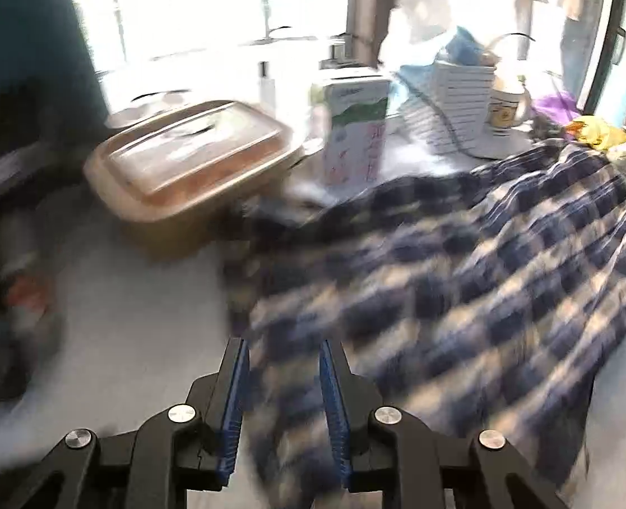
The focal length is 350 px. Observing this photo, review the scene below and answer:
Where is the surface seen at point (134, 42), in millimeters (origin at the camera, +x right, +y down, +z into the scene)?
(-877, -1097, 1330)

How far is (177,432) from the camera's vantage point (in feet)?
0.220

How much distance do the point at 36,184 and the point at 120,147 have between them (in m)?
0.079

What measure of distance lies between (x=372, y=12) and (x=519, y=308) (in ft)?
1.247

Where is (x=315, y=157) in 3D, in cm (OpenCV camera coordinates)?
(0.3, -8.6, 29.7)

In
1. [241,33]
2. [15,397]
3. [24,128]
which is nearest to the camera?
[15,397]

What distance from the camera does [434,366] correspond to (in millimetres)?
194

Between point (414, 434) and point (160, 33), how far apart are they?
1.922m

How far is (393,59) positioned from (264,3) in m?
1.633

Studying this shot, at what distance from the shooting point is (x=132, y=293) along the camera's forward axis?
0.225 metres

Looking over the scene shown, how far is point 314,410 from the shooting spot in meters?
0.178

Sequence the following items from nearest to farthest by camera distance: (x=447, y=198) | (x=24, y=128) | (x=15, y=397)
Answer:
(x=15, y=397) → (x=24, y=128) → (x=447, y=198)

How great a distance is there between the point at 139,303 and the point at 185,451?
182 millimetres

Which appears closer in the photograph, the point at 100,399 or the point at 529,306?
the point at 100,399

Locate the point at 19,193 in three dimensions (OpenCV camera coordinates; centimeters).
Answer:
(-19.6, -4.3, 16.6)

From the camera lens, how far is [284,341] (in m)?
0.206

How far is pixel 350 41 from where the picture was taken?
0.417 meters

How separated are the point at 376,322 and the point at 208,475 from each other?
0.167 metres

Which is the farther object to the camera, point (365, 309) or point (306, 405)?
point (365, 309)

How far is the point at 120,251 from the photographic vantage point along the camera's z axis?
25.0 cm

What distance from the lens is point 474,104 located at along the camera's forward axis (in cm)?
34.7

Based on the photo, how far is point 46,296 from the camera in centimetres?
18.0
